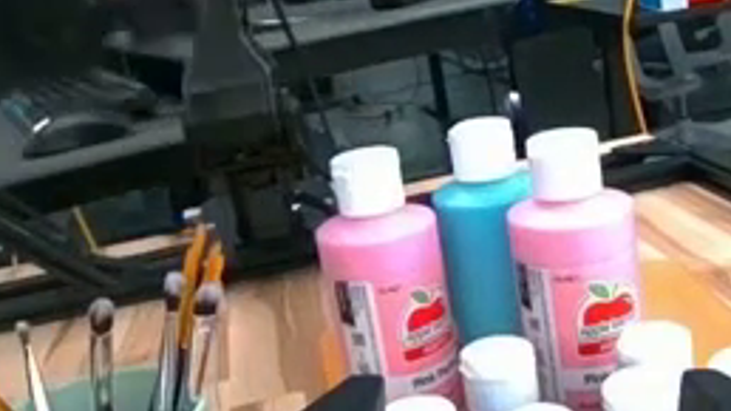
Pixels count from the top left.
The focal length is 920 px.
(1) Which one is more in the foreground, the surface at x=655, y=21 or the surface at x=522, y=330?
Solution: surface at x=522, y=330
(2) Which one is more in the foreground, the surface at x=593, y=318 or the surface at x=109, y=140?
Solution: surface at x=593, y=318
(3) Which one is more in the foreground, the surface at x=604, y=219 or the surface at x=273, y=299?
Solution: surface at x=604, y=219
(4) Work out how far the surface at x=179, y=395 is from the camera's viewpoint. Answer in inches.
Solution: 14.1
(5) How far do you reckon the surface at x=179, y=395 is from the surface at x=655, y=21 (inches)?
Solution: 91.0
